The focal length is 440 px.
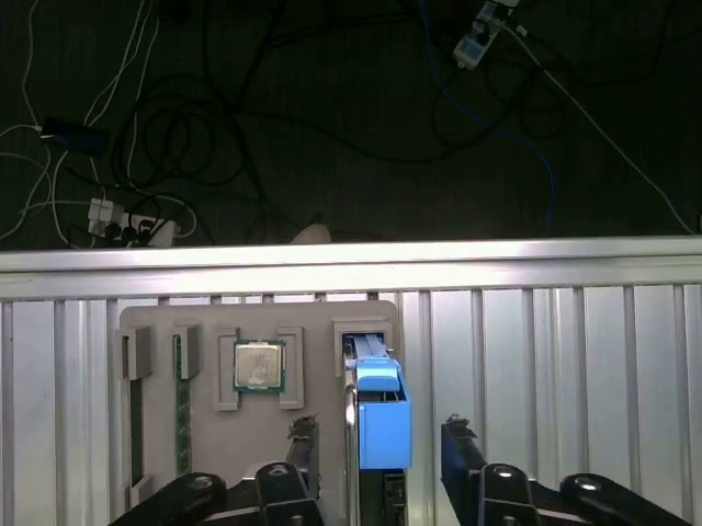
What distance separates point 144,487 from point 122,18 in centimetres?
128.1

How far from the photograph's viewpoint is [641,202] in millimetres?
1170

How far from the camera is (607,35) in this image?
1168 millimetres

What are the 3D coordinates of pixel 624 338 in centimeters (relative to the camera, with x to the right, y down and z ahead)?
(21.1, 5.4, 33.1)

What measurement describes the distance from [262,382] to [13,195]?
1.23 m

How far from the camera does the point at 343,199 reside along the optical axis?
1148mm

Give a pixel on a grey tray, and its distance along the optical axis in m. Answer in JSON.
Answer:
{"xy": [313, 340], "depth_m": 0.319}

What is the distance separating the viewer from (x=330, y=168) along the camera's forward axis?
1.15 m

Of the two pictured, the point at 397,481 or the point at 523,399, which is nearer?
the point at 397,481

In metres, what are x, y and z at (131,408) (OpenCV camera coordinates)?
(-0.155, 0.099, 0.304)

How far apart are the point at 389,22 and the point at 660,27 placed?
743 mm

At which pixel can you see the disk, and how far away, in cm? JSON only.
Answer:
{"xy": [378, 384], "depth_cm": 17.2}

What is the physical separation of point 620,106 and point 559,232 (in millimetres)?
384

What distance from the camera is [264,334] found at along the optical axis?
315mm

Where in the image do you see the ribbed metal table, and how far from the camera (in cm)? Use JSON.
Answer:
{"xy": [570, 362], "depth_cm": 33.0}

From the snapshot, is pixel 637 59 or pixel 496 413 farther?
pixel 637 59

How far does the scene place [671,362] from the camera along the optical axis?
331 millimetres

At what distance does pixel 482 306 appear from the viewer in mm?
331

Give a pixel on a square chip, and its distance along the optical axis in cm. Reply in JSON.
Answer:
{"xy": [259, 365], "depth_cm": 30.7}

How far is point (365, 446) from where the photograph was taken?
170 millimetres

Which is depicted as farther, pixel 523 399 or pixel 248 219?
pixel 248 219
